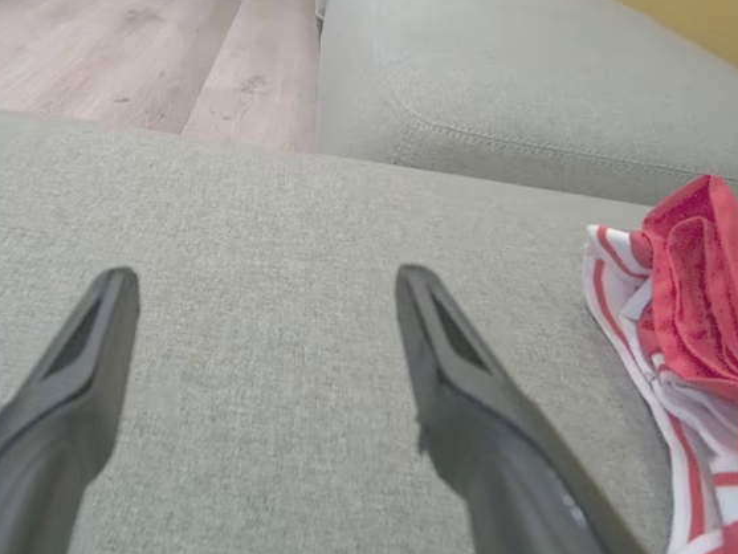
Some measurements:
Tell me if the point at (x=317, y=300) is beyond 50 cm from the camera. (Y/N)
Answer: N
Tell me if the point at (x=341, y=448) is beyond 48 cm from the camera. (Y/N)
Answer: N
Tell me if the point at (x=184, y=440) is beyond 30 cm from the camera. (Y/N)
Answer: N
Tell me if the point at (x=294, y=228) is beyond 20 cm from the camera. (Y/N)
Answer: Y
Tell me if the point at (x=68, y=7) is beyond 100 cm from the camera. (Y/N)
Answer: Y
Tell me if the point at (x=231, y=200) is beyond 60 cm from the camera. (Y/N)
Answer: N
